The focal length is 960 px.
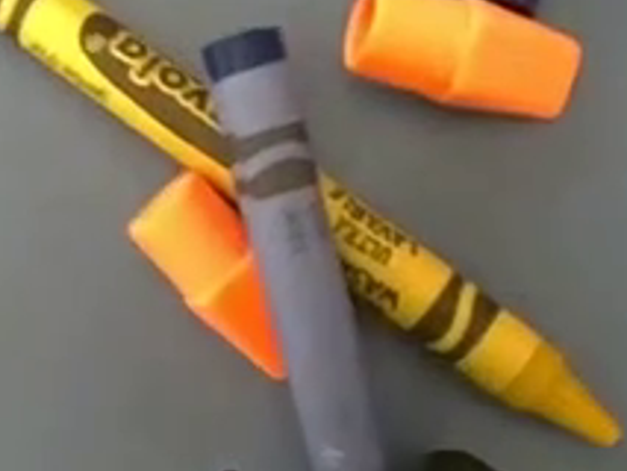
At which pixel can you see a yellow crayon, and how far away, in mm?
[375,260], 104 mm

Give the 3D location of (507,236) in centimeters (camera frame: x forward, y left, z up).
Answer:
(11.2, -2.2, 0.0)

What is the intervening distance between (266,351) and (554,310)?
33mm

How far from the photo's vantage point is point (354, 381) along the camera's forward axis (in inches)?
4.08

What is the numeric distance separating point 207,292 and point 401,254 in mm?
21

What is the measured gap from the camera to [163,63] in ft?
0.35

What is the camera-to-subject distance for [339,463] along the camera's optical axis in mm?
104

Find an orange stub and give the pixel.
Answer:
(207, 266)

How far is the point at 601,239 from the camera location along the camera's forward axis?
112 mm

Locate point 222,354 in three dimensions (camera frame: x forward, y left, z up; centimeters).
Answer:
(11.0, 1.1, -1.4)

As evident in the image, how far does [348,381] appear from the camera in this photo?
10.3 cm

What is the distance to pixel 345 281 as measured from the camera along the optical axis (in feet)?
0.35

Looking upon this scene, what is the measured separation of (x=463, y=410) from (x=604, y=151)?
3.3 cm

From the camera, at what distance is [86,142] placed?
0.367ft

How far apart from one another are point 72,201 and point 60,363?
1.9cm

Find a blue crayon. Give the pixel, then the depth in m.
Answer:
(325, 398), 0.102 m

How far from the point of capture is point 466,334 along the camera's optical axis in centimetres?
10.4
